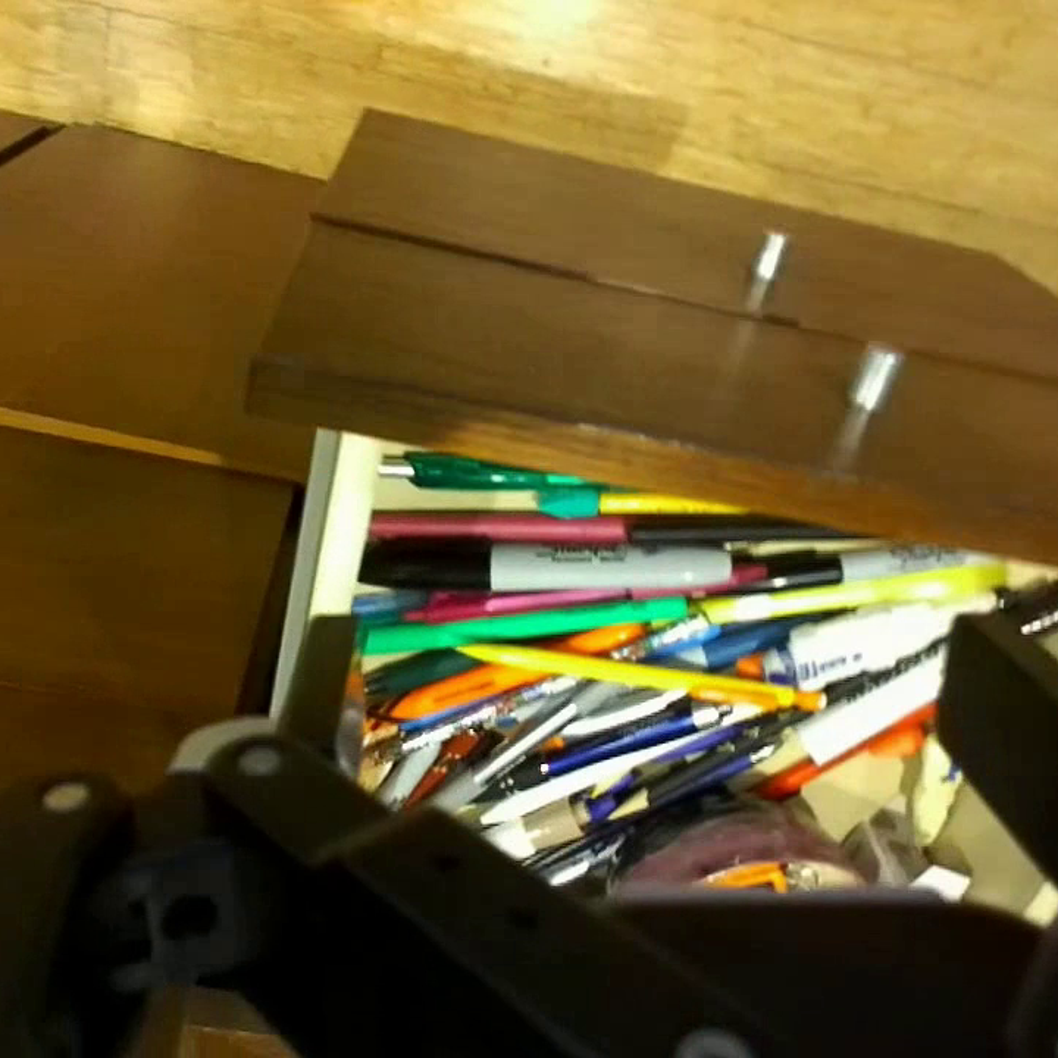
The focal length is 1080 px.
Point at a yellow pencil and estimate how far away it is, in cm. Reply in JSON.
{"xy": [729, 688], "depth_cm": 41.2}
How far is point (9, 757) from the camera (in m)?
0.431
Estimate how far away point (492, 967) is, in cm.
8.0
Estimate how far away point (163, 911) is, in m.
0.112
